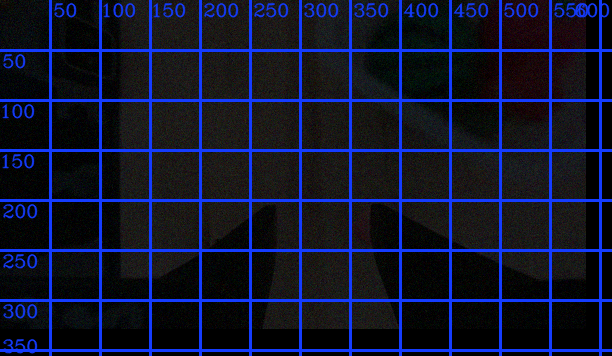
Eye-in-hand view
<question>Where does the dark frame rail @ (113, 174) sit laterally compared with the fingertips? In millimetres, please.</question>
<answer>168 to the left</answer>
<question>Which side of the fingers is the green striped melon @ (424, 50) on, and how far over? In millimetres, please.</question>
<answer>52 to the right</answer>
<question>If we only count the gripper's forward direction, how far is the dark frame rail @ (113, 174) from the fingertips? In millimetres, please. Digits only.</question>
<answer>138</answer>
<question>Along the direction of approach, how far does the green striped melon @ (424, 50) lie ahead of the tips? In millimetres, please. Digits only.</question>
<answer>56</answer>
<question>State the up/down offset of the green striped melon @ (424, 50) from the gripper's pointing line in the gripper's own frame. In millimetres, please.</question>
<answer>58 up</answer>
